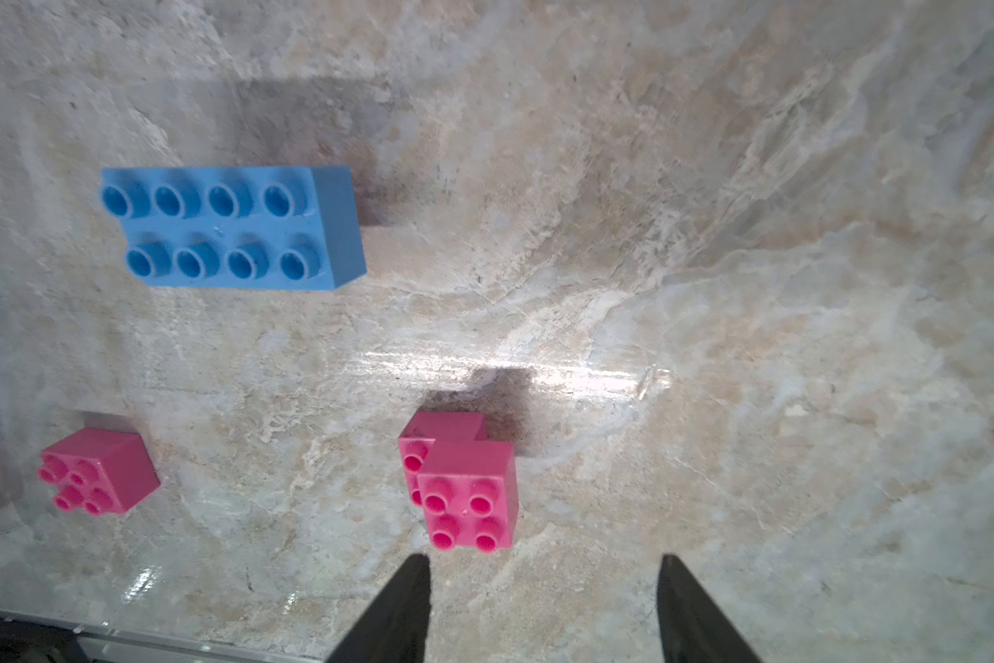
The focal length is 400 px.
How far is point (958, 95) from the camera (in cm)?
11.7
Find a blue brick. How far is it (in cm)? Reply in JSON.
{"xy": [261, 227], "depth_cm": 11.4}
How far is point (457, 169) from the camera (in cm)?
13.9
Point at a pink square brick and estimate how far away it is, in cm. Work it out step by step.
Position in the image: (97, 464)
Edges: (77, 432), (119, 513)
Apparent span = √((119 − 77)² + (513 − 432)²) = 91 px
Actual span ≈ 4.2 cm
Depth = focal length × actual span ÷ apparent span = 400 × 4.2 ÷ 91 = 18.5 cm
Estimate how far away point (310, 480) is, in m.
0.201
